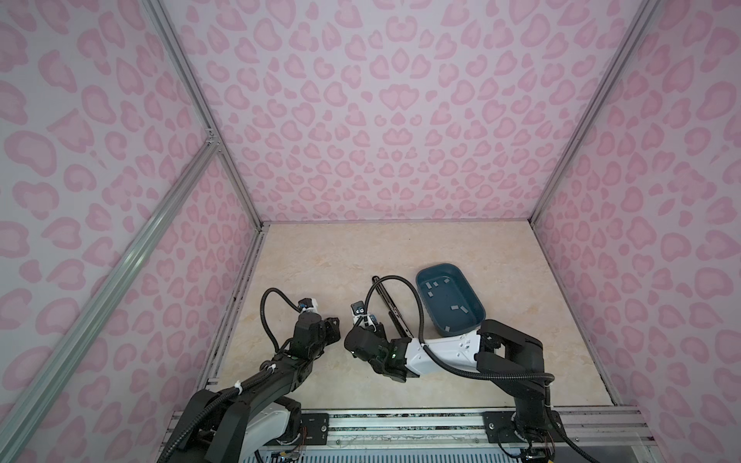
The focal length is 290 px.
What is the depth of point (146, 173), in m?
0.700
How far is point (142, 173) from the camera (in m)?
0.689
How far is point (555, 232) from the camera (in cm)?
113.3
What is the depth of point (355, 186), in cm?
113.5
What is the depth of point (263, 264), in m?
1.109
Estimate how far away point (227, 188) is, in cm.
105.8
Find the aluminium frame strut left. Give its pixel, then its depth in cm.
(117, 286), 57.6 cm
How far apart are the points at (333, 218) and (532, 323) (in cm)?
85.5
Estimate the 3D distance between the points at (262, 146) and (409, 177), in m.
0.536
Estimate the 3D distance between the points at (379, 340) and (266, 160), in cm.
76.5
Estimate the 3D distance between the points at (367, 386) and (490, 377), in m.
0.451
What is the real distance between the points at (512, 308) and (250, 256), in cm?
100.8
